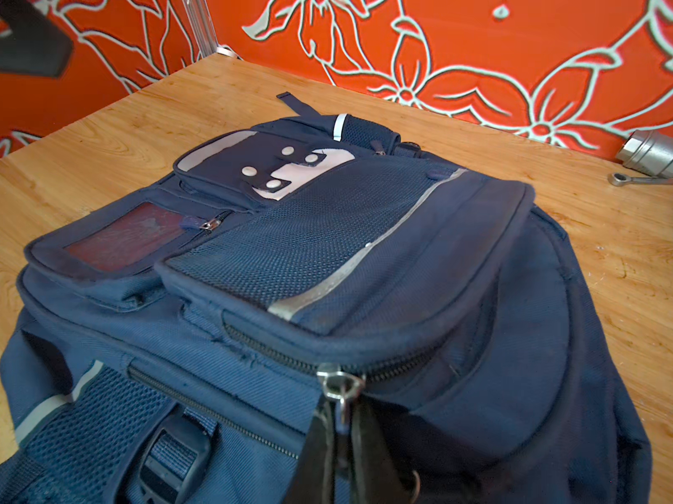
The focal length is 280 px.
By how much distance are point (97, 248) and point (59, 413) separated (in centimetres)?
12.8

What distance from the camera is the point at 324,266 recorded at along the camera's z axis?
148 millimetres

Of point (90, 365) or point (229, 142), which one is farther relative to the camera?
point (229, 142)

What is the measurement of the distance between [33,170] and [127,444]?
0.472 metres

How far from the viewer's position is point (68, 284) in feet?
0.691

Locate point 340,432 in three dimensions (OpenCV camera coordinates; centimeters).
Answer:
(0.1, 4.7, 8.0)

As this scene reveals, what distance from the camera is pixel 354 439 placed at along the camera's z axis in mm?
73

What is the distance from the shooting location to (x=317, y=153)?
1.207ft

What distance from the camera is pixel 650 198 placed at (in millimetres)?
346

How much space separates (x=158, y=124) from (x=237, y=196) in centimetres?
32.3

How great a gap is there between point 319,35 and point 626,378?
2.114 feet

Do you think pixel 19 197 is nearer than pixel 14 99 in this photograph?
Yes

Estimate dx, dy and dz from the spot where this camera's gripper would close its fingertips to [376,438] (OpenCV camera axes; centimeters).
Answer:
(0.9, -0.4, -2.4)

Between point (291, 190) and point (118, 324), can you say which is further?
point (291, 190)

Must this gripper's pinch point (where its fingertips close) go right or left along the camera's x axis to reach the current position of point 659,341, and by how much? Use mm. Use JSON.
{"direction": "right", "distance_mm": 287}

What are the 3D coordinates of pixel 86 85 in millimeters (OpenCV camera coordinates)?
(-475, -298, 538)

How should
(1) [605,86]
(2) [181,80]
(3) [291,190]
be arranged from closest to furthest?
(3) [291,190], (1) [605,86], (2) [181,80]

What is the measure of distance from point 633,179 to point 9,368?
0.666 m

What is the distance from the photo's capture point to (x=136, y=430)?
0.597 feet

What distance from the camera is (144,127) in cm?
49.0

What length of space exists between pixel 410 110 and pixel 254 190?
33.7 centimetres

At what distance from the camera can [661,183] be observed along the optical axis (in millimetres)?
356

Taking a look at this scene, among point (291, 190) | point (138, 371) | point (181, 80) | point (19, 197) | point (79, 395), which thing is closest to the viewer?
point (138, 371)

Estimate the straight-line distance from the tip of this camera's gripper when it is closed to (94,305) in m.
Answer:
0.198

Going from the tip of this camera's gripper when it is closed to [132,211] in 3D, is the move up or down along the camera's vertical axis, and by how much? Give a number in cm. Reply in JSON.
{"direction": "up", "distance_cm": 8.8}

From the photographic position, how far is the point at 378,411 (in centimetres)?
12.4

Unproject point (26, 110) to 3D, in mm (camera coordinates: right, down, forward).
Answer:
(-528, -227, 486)
